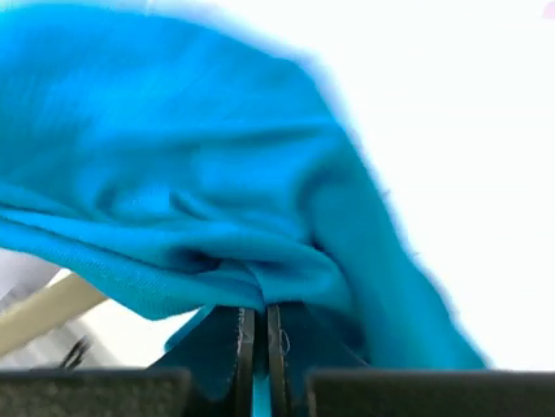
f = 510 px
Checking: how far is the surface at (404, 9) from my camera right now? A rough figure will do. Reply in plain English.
Along the camera's viewing axis, the surface at (404, 9) is 56 cm out.
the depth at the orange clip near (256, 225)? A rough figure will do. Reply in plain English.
I can't answer that: there isn't an orange clip in the photo.
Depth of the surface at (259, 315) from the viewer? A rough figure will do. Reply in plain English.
In camera coordinates, the surface at (259, 315) has a depth of 11 cm.
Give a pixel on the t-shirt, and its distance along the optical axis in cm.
(147, 186), 12 cm
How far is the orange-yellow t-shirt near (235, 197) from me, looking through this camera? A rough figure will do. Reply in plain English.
I don't see the orange-yellow t-shirt anywhere in the frame.
